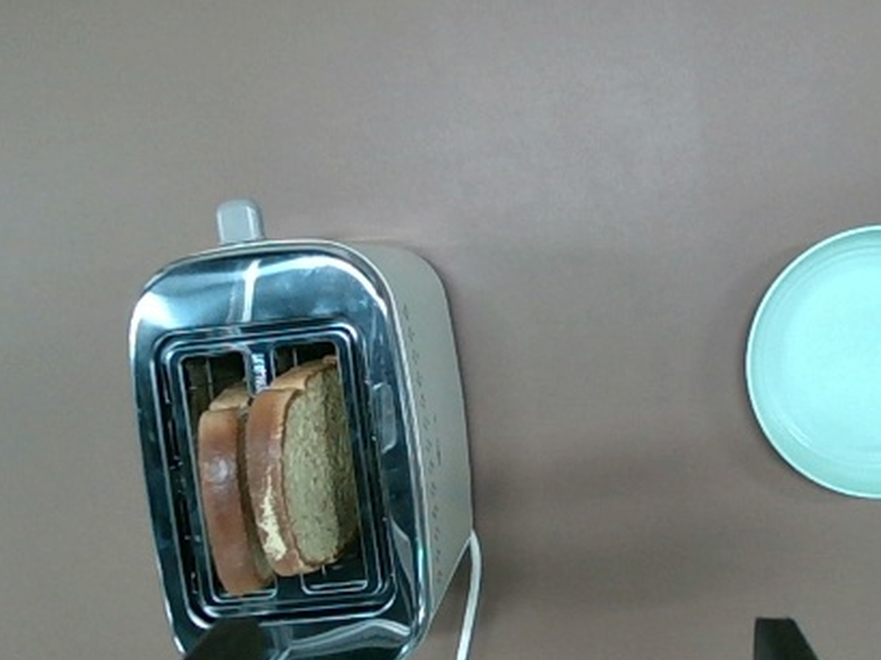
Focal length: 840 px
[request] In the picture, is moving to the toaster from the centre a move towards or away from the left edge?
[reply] Towards
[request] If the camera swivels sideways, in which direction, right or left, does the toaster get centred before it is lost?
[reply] Left
